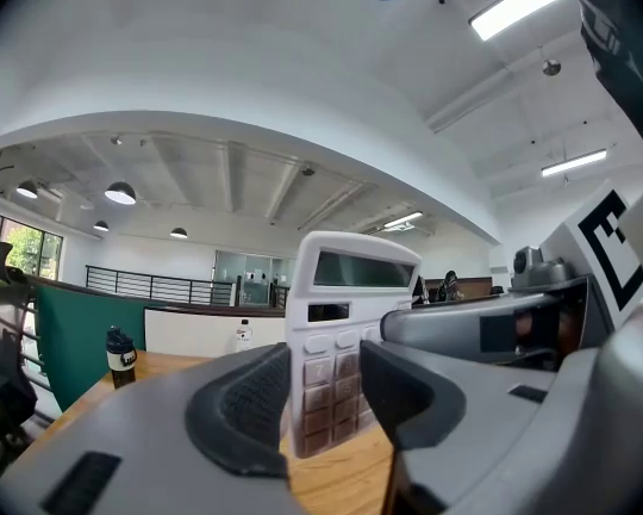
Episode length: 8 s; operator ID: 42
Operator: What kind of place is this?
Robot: It looks like an open, office-like indoor space with white walls and a high ceiling.
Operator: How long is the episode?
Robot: 8 seconds
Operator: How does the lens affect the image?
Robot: The wide-angle lens strongly distorts it, making straight lines look curved.
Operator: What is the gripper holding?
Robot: It is holding a white calculator between its two dark fingers.
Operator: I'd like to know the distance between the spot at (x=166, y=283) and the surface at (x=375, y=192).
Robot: Going straight from the spot at (x=166, y=283) to the surface at (x=375, y=192) covers 6.41 m.
